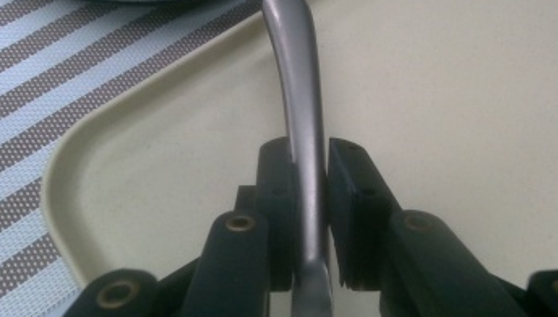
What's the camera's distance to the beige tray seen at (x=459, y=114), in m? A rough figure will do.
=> about 0.16 meters
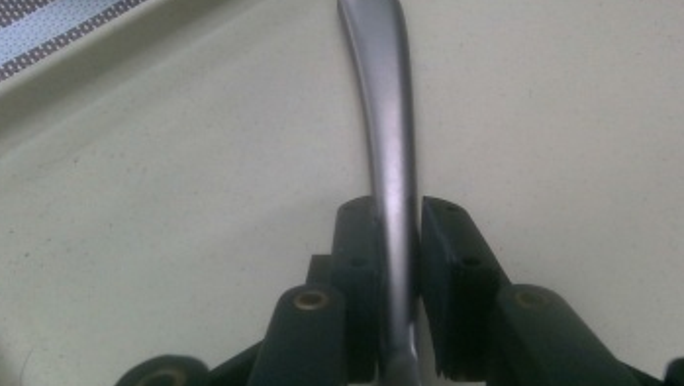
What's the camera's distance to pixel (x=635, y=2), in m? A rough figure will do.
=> about 0.14 meters
